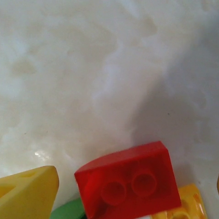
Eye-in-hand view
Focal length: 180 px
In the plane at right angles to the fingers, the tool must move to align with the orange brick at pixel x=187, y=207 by 3.0 centimeters right and 2.6 centimeters down.
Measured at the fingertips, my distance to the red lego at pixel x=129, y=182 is 0.6 centimeters.
